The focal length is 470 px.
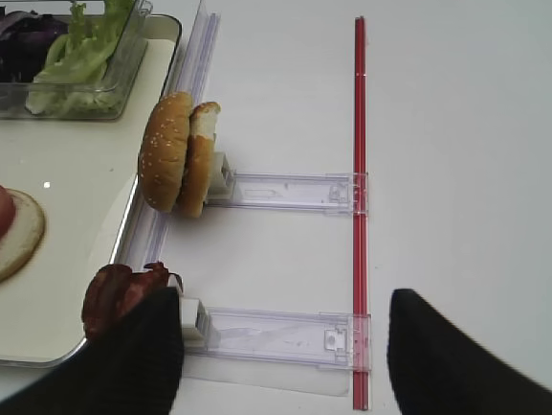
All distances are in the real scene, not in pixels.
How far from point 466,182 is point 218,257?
0.194 m

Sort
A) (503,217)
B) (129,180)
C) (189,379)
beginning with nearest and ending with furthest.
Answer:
(189,379) → (503,217) → (129,180)

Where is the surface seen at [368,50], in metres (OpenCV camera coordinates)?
(0.088, -0.150, 0.441)

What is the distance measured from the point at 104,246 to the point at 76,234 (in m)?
0.028

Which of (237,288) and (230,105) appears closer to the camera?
(237,288)

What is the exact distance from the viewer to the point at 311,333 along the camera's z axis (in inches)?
11.88

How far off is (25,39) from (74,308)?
10.48 inches

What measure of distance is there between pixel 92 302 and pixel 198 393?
8.4 centimetres

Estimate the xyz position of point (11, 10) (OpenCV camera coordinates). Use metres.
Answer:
(-0.272, -0.203, 0.485)

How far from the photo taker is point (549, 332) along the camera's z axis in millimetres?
286

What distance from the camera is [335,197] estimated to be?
354 millimetres

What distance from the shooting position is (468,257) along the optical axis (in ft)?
1.042

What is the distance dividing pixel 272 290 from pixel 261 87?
19.8 cm

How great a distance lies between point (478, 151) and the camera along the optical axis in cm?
36.6

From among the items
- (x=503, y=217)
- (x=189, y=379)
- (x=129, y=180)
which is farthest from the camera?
(x=129, y=180)

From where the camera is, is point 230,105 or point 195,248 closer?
point 195,248

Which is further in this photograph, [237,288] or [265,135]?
[265,135]

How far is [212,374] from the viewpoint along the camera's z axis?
0.295 m

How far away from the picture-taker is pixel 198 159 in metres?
0.309

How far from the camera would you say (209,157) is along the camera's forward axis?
312mm

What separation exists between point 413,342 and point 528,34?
1.486ft

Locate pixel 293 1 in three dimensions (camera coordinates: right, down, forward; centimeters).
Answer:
(1.8, -21.8, 49.2)

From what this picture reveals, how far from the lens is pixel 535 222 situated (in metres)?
0.328
